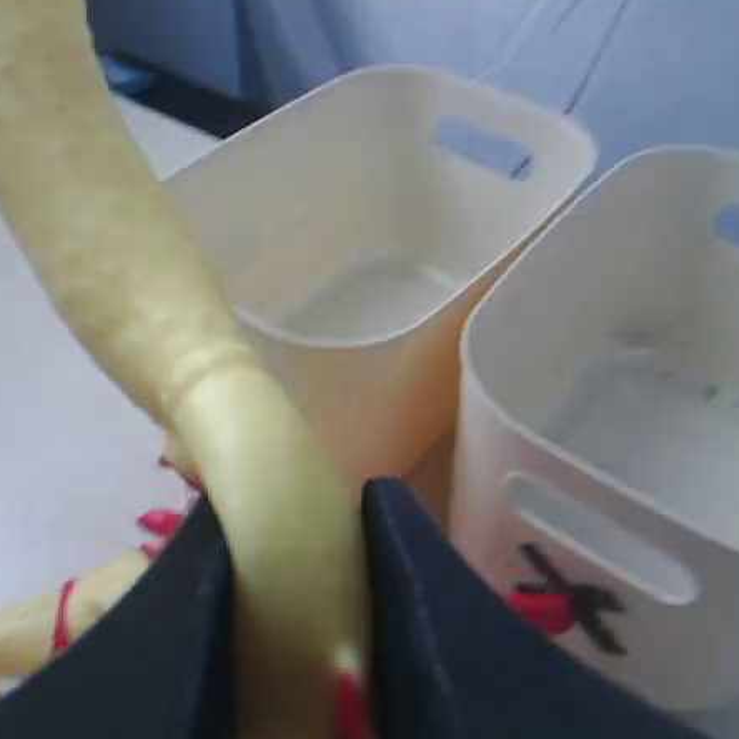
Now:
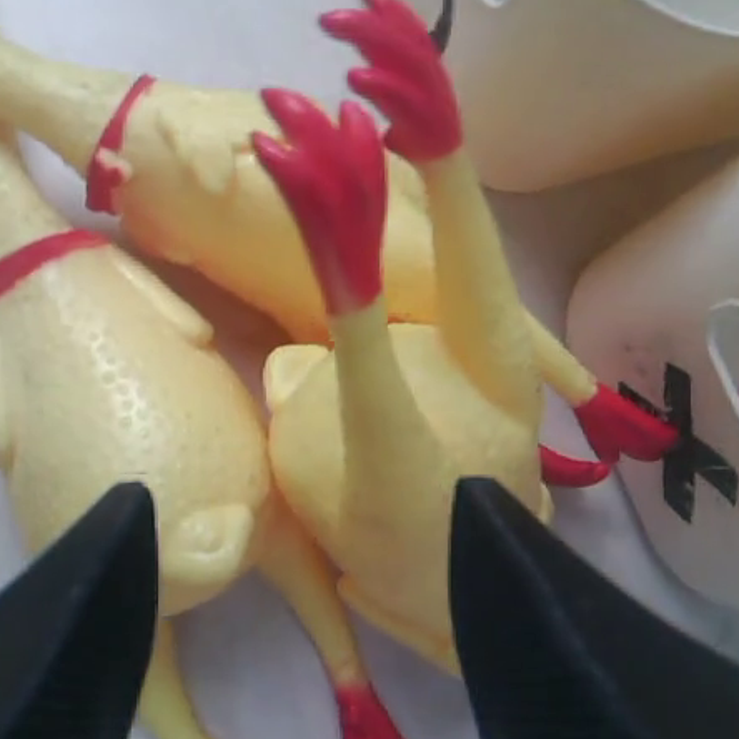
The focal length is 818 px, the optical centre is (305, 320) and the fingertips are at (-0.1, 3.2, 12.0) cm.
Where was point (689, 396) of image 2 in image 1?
[546, 561]
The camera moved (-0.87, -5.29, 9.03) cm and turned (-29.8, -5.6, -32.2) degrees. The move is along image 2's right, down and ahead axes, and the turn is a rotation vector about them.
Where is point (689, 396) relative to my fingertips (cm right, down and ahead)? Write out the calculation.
In image 1: (546, 561)
Lens distortion: small
Without the rotation = (546, 561) rotated by (29.8, 5.6, 32.2) degrees = (571, 261)
Parallax in y = 261 − 396 = -135 px
Pixels from centre = 261 − 320 = -59 px
Depth = (focal length × move down − pixels from centre × move ahead) ÷ parallax = (818 × (-5.29) − (-59) × 9.03) ÷ (-135) = (-4327.22 − (-532.77)) ÷ (-135) = -3794.45 ÷ (-135) = 28.1 cm
Right of the camera = (x − centre x) × depth ÷ focal length = (689 − 305) × 28.1 ÷ 818 = 13.2 cm
Down from the camera = (y − centre y) × depth ÷ focal length = (396 − 320) × 28.1 ÷ 818 = 2.6 cm
From the fingertips = (right, down, depth) − fingertips = (13.2, 2.6, 28.1) − (-0.1, 3.2, 12.0) = (13.3, -0.6, 16.1) cm
Is that point where the fingertips would close? no
